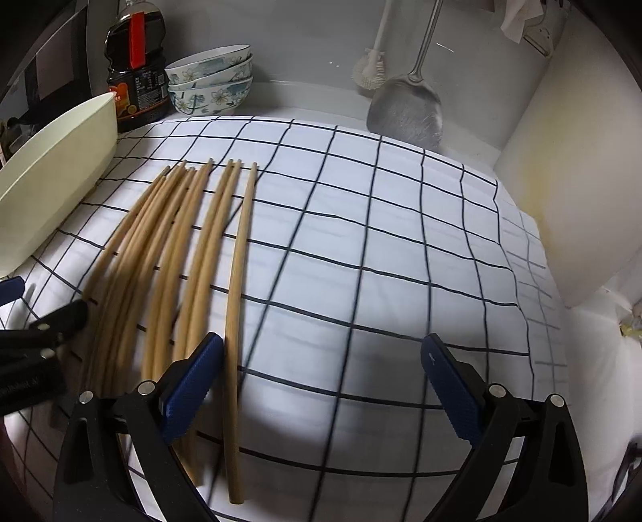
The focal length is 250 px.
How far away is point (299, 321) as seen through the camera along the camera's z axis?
12.9 cm

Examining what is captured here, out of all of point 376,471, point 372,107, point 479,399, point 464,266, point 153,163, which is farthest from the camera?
point 372,107

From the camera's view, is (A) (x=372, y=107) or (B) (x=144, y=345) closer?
(B) (x=144, y=345)

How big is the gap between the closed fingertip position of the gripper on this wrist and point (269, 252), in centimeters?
6.4

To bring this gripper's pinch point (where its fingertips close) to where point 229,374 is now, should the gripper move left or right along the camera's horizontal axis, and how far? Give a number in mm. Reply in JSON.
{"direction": "left", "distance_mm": 45}

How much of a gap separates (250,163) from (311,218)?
89mm

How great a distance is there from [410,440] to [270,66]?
17.45 inches

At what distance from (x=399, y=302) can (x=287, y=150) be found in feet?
0.552

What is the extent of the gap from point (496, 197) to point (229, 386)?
29.7 cm

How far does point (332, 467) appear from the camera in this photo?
8.9 centimetres

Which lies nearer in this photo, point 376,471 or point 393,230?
point 376,471

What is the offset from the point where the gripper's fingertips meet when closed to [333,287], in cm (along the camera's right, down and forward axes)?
(0.5, -2.9, 1.5)

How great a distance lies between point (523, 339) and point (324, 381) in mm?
152

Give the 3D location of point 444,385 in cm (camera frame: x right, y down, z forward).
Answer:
(4.8, 4.4, 8.1)

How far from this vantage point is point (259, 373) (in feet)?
0.361

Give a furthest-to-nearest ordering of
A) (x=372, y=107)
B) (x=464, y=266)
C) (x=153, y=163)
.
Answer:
1. (x=372, y=107)
2. (x=153, y=163)
3. (x=464, y=266)

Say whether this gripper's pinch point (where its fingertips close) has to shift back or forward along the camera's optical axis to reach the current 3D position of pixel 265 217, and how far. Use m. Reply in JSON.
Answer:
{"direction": "forward", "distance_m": 0.038}

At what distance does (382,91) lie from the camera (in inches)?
8.49

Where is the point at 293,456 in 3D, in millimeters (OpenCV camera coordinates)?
(-13, 83, 90)

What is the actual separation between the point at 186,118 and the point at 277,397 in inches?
12.70

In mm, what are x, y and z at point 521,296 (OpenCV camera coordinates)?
(171, 19, 161)

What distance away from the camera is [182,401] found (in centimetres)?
6.7

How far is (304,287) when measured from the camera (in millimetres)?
141

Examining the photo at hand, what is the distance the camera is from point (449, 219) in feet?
0.663

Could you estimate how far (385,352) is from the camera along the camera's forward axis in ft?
0.414

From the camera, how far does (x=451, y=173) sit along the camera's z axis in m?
0.218

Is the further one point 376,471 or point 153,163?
point 153,163
